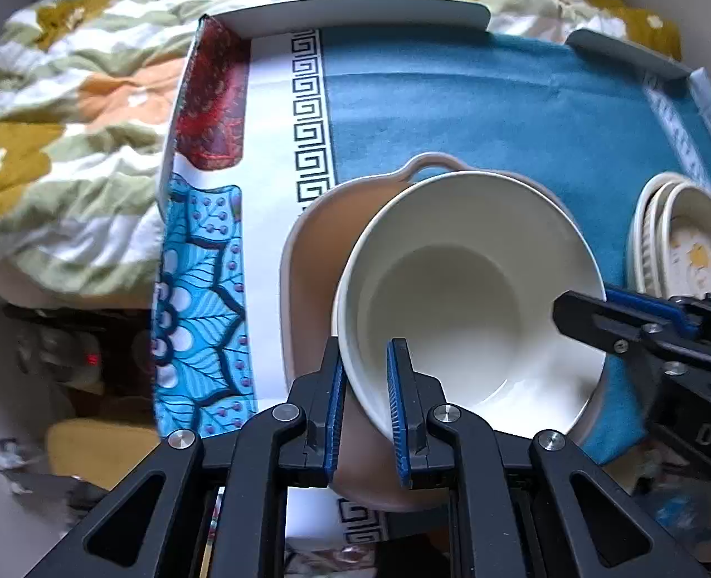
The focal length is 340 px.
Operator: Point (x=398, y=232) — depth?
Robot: 132 mm.
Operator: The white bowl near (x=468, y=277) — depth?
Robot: 152 mm.
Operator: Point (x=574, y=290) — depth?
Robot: 132 mm.
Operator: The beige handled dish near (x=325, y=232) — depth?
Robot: 145 mm.
